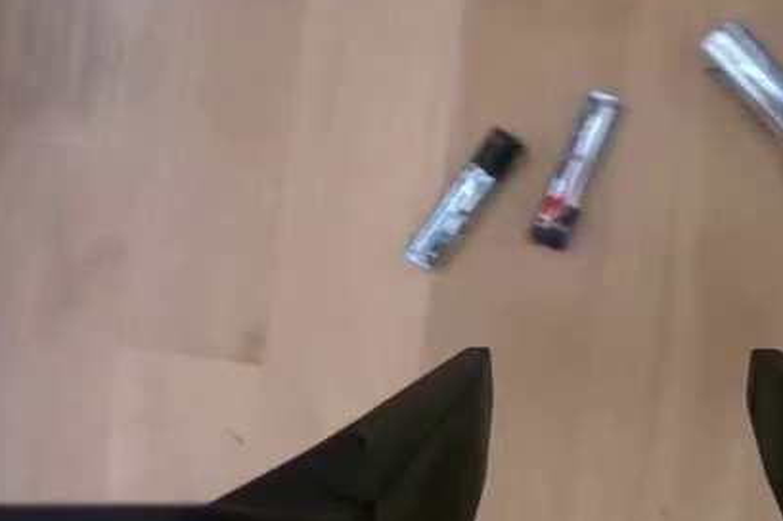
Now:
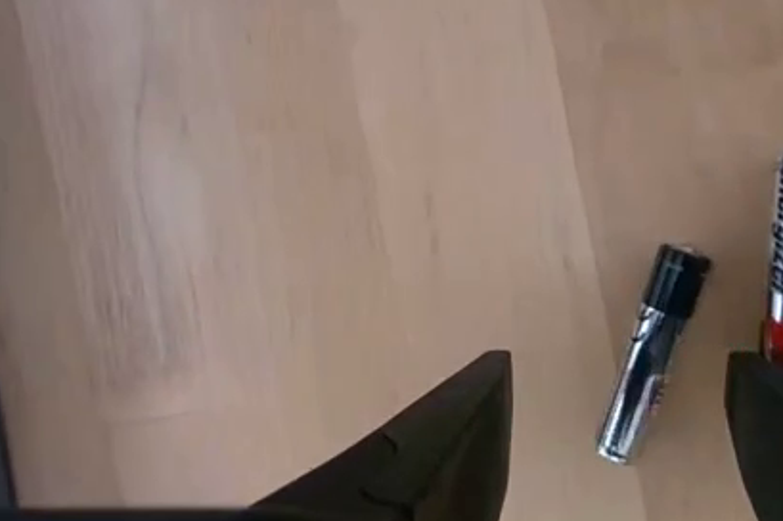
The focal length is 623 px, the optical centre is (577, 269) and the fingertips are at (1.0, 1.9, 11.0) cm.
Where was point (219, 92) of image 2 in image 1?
out of view
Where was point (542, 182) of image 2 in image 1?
[430, 57]
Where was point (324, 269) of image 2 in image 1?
[239, 67]
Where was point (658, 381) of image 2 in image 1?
[468, 218]
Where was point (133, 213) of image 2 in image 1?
out of view
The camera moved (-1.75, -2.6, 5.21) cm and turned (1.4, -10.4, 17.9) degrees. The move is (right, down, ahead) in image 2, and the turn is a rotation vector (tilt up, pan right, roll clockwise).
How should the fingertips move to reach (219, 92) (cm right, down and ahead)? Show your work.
In image 1: out of view, so can't triangulate
Depth: about 14.7 cm
Right of the camera: about -8.6 cm
Down from the camera: about -4.2 cm
Offset = (right, down, depth) - fingertips = (-8.6, -4.2, 14.7) - (1.0, 1.9, 11.0) = (-9.6, -6.1, 3.7) cm
Between the fingers? no
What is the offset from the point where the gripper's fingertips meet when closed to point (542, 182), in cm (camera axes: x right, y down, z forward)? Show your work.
In image 1: (430, 57)
Lens distortion: small
With the camera's turn undone = (430, 57) rotated by (-1.4, 10.4, -17.9) degrees = (492, 116)
Shift in y = 116 - 182 = -66 px
Pixels from centre = 116 - 269 = -153 px
Depth = (focal length * move down - pixels from centre * move ahead) / shift = (623 * (-2.6) - (-153) * 5.21) / (-66) = (-1619.8 - (-797.13)) / (-66) = -822.67 / (-66) = 12.5 cm
Right of the camera = (x - centre x) * depth / focal length = (542 - 577) * 12.5 / 623 = -0.7 cm
Down from the camera = (y - centre y) * depth / focal length = (182 - 269) * 12.5 / 623 = -1.7 cm
Offset = (right, down, depth) - fingertips = (-0.7, -1.7, 12.5) - (1.0, 1.9, 11.0) = (-1.7, -3.6, 1.5) cm
Between the fingers? no
